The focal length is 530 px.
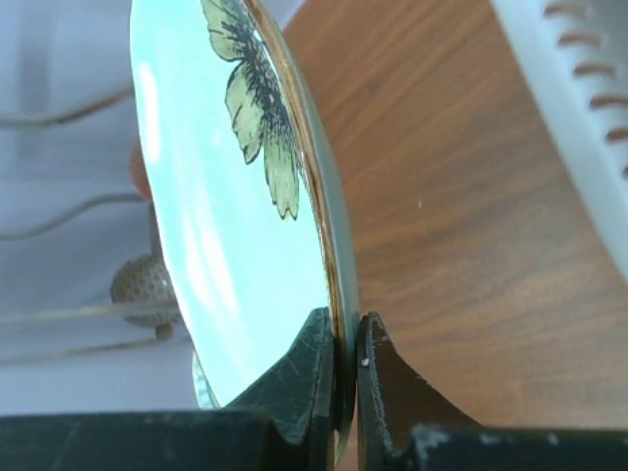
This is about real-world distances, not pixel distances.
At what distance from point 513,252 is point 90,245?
30.67 inches

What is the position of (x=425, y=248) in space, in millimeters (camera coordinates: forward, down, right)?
(432, 11, 92)

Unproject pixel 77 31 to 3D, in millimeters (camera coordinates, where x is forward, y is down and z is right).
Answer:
(595, -219, -254)

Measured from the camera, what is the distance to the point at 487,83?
1.207ft

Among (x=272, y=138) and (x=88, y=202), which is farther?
(x=88, y=202)

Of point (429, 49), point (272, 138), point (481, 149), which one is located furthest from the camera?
point (429, 49)

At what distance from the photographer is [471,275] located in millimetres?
390

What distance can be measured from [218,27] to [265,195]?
0.188ft

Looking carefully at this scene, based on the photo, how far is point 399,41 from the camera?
0.448 metres

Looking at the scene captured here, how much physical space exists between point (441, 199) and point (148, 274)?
1.953ft

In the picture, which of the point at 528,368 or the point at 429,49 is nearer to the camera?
the point at 528,368

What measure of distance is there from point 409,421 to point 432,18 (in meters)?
0.401

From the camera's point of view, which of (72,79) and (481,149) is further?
(72,79)

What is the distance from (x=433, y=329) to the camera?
42.8 centimetres

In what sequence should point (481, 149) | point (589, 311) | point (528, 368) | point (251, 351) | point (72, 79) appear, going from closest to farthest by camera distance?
point (251, 351), point (589, 311), point (528, 368), point (481, 149), point (72, 79)

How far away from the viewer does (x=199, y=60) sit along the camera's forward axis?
203 millimetres

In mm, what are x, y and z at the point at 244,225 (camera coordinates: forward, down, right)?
(208, -4, -26)

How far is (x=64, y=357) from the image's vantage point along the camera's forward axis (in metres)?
0.874

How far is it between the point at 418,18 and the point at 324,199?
14.35 inches

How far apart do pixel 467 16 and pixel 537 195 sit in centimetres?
14.4

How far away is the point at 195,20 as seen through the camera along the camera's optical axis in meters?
0.192

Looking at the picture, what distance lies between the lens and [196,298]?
0.838 ft

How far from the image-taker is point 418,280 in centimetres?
44.1
